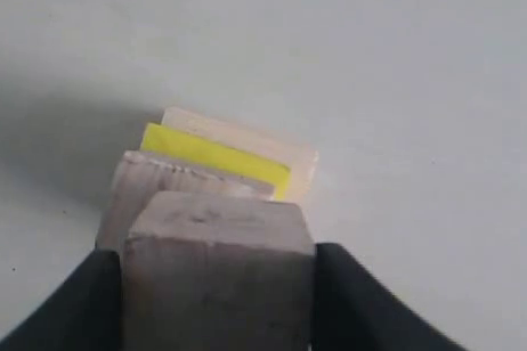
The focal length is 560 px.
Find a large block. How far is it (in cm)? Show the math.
Pixel: (218, 269)
Endpoints: (124, 303), (309, 317)
Apparent size = √((309 - 124)² + (317 - 303)²) = 186 px
Actual size ≈ 3.6 cm
Depth = focal length × actual size / apparent size = 560 × 3.6 / 186 = 10.8 cm
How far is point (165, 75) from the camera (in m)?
0.365
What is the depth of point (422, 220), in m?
0.339
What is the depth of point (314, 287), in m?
0.107
